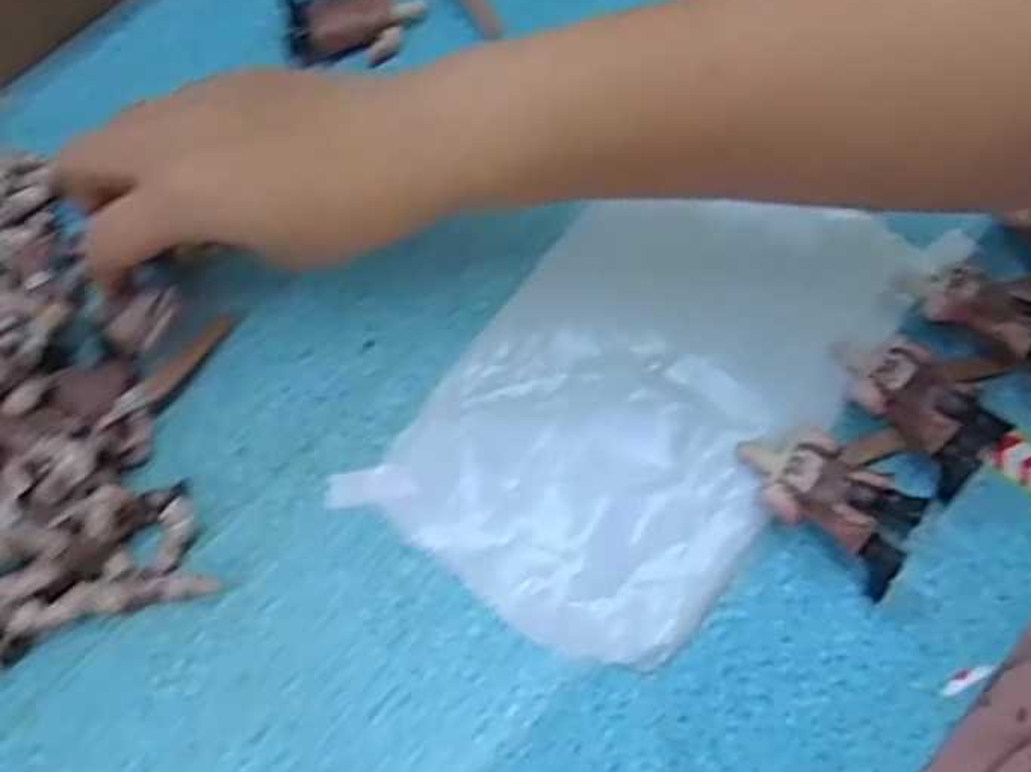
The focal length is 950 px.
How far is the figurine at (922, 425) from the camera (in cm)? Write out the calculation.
Edges: (840, 348), (975, 472)
Physical size ~ 6.3 cm
Apparent size = sqrt((975 - 840)**2 + (472 - 348)**2) = 183 px
Distance = focal length * physical size / apparent size = 950 * 6.3 / 183 = 32.7 cm
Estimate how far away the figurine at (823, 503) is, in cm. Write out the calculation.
Edges: (735, 449), (905, 556)
Physical size ~ 6.7 cm
Apparent size = sqrt((905 - 735)**2 + (556 - 449)**2) = 201 px
Distance = focal length * physical size / apparent size = 950 * 6.7 / 201 = 31.7 cm
